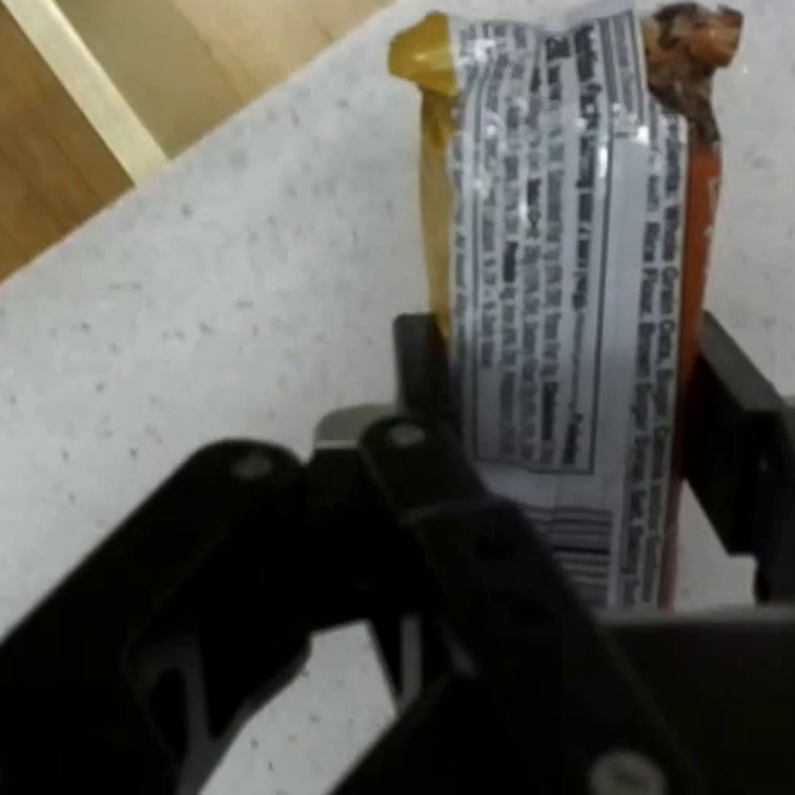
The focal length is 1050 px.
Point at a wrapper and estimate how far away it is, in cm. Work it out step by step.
Location: (569, 133)
Opposite edges: (428, 273), (701, 307)
Span in pixels = sqrt((701 - 428)**2 + (307 - 273)**2) = 275 px
True span ~ 3.9 cm
Distance = focal length * true span / span in pixels = 1050 * 3.9 / 275 = 14.9 cm
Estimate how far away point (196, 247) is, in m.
0.23
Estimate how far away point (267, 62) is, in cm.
36.9
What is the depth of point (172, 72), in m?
0.33
